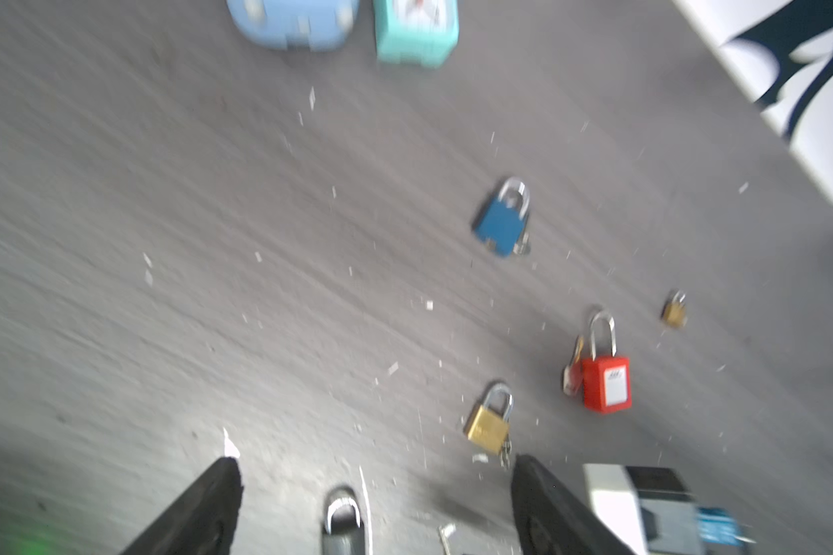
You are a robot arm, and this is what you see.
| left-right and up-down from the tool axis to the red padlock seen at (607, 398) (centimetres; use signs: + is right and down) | [22.2, 14.0] |
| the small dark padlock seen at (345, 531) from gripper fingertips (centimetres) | 19.9 |
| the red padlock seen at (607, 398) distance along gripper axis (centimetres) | 17.2 |
